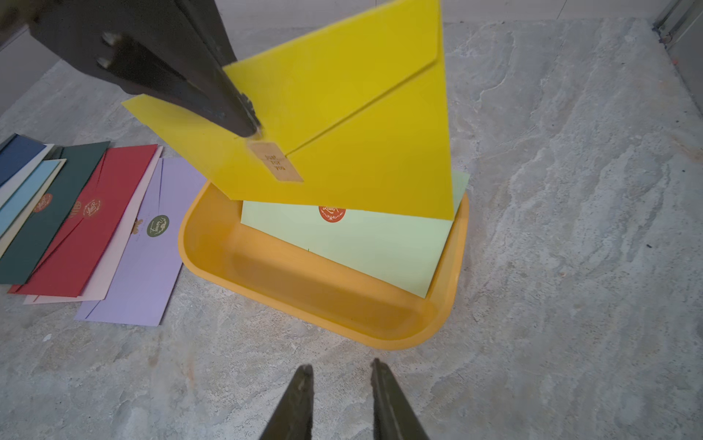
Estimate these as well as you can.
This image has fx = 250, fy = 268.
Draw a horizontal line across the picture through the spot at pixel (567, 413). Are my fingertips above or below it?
In the picture, the fingertips are above the spot at pixel (567, 413).

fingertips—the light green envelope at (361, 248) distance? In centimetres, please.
I estimate 15.9 cm.

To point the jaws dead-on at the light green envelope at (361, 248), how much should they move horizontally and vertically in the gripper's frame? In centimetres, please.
It's 1.9 cm right and 3.6 cm down.

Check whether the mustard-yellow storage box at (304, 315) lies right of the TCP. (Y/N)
N

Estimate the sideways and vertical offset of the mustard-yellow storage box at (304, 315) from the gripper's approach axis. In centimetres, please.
It's 3.0 cm left and 5.2 cm down.

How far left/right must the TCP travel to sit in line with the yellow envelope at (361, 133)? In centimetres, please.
Estimate: 1.0 cm right.

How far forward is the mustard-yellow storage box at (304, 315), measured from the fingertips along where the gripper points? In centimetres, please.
About 8.3 cm, forward only.

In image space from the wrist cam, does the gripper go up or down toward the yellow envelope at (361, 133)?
Up, in its own frame.

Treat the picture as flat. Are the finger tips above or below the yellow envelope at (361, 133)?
The finger tips appear below the yellow envelope at (361, 133) in the picture.

